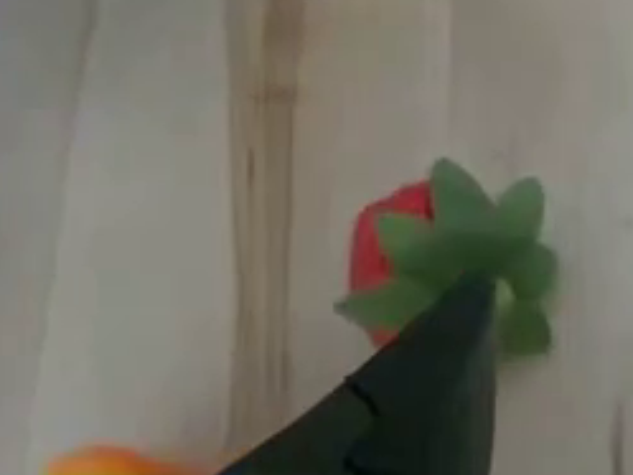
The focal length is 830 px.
For this image, determine the depth of the spot at pixel (308, 389). Report lengths in m. No need to be exact. Return JSON. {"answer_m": 0.17}
depth from camera for the spot at pixel (72, 201)
Report lengths in m. No need to be exact. Return JSON. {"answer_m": 0.20}
the camera and the spot at pixel (138, 209) more than 0.3m apart? Return JSON. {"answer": false}
Distance of the spot at pixel (349, 359) from the lens? Report lengths in m. No need to be exact. Return JSON. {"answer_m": 0.16}
Give an estimate of the distance between the spot at pixel (138, 209) and the spot at pixel (197, 433). Report lengths in m. No need to be exact. Return JSON. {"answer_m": 0.05}
how far away is the spot at pixel (92, 316) from the spot at pixel (308, 389)
Report lengths in m. No need to be exact. Return JSON. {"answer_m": 0.05}
